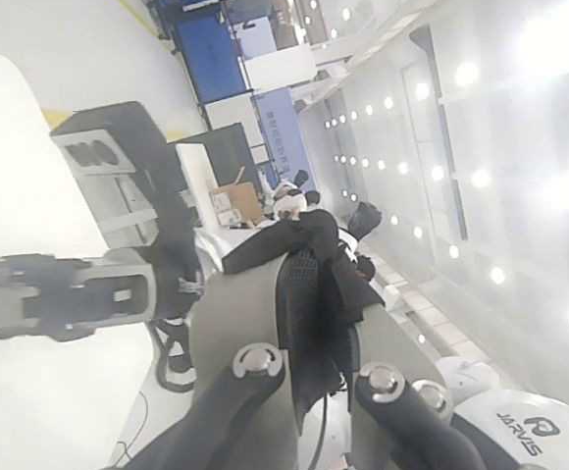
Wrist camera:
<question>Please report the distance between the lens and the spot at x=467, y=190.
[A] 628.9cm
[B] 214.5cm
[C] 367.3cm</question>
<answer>A</answer>
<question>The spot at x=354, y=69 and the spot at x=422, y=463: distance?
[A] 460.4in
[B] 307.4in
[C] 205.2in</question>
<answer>B</answer>
